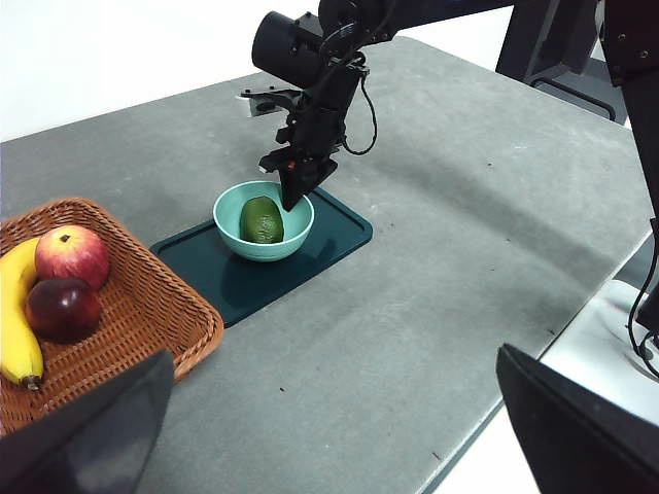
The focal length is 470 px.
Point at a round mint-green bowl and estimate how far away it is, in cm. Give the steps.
Position in the image: (299, 220)
Edges: (218, 199), (304, 241)
Size in pixels = sqrt((304 - 218)^2 + (241 - 199)^2) = 96 px
Real size: about 12.0 cm
Distance = focal length * real size / size in pixels = 470 * 12.0 / 96 = 58.8 cm
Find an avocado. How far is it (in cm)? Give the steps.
Position in the image: (262, 225)
Edges: (240, 220), (281, 220)
Size in pixels = 281 - 240 = 41 px
Real size: about 5.2 cm
Distance = focal length * real size / size in pixels = 470 * 5.2 / 41 = 59.6 cm
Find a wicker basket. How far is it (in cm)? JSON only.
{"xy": [154, 313], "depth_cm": 49.6}
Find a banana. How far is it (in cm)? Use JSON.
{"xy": [22, 360], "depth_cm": 41.7}
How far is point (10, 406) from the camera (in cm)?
39.9
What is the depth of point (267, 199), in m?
0.606
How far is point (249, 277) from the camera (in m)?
0.572
